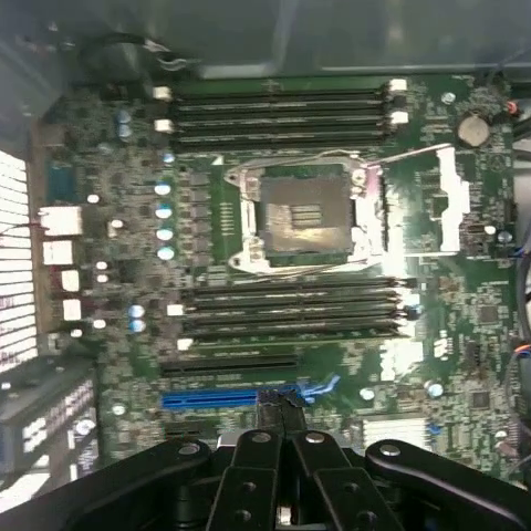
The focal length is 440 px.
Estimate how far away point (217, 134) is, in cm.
28.2
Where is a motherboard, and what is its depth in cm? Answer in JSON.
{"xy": [301, 235], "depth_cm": 28.5}
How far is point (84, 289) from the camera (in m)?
0.274
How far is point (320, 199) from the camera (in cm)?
28.4
